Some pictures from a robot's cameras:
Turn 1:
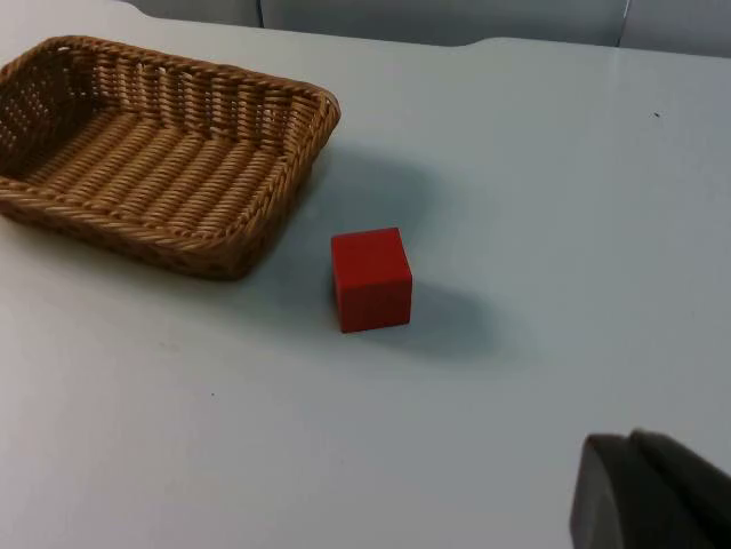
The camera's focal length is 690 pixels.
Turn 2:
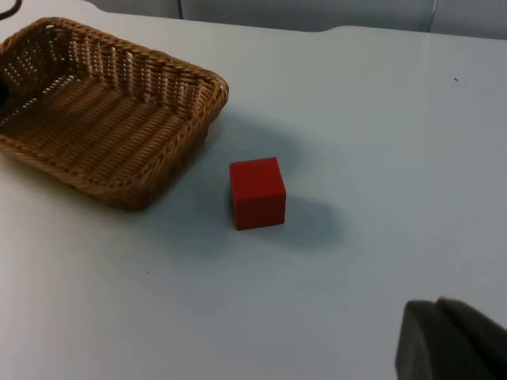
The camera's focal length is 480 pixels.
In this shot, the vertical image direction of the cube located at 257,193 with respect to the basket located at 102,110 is down.
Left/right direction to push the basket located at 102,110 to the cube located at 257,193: right.
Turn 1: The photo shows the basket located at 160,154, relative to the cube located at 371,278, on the left.
